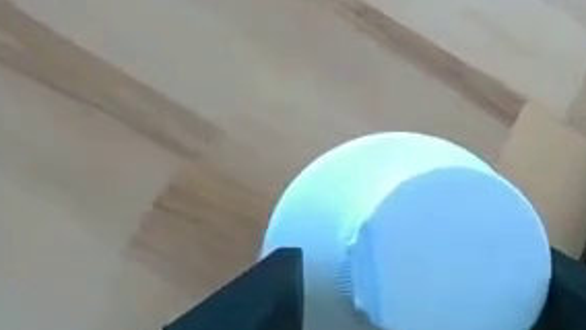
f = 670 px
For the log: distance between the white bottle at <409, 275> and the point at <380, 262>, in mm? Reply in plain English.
The Euclidean distance from the white bottle at <409, 275> to the point at <380, 262> measures 4 millimeters.
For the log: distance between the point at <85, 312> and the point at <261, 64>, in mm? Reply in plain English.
The Euclidean distance from the point at <85, 312> to the point at <261, 64> measures 109 millimeters.
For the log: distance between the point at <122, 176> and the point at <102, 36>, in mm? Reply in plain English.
The Euclidean distance from the point at <122, 176> to the point at <102, 36> measures 54 millimeters.
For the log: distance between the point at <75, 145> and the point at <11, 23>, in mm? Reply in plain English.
The Euclidean distance from the point at <75, 145> to the point at <11, 23> measures 52 millimeters.
